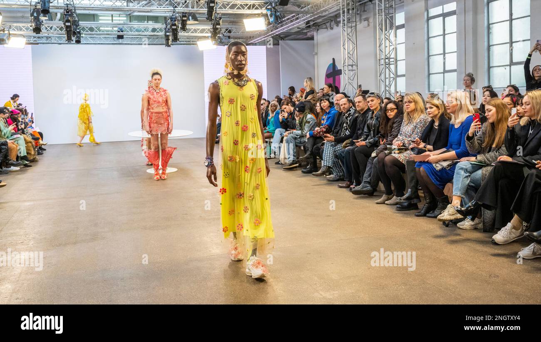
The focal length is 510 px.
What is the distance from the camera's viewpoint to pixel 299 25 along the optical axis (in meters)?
14.7

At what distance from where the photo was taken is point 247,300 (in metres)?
2.61

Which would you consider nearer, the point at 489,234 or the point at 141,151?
the point at 489,234

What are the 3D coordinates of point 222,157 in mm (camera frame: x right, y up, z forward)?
(-286, 79, 3033)

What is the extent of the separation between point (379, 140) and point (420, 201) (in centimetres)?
103

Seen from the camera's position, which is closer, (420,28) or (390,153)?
(390,153)

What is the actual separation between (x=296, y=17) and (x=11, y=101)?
26.0 feet

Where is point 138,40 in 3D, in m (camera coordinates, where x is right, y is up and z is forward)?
(-5.17, 5.13, 20.02)

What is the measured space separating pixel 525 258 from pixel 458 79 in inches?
293

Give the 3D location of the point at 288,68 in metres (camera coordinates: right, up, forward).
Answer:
(0.64, 3.67, 18.34)

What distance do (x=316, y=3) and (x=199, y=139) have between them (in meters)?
5.37

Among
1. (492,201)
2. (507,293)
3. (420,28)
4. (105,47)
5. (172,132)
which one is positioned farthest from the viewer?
(105,47)

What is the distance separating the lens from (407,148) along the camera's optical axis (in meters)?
5.00

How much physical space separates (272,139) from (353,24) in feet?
21.6

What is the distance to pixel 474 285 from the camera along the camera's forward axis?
108 inches

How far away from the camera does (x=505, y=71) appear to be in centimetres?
902

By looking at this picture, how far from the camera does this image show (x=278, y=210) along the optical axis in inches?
194

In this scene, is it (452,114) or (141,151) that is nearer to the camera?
(452,114)

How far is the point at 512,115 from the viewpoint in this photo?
3.66 meters

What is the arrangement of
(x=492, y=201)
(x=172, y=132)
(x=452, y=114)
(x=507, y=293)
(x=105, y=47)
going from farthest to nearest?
(x=105, y=47)
(x=172, y=132)
(x=452, y=114)
(x=492, y=201)
(x=507, y=293)

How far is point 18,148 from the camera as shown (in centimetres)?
901

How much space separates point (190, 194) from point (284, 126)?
3.23m

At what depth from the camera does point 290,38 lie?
64.7 ft
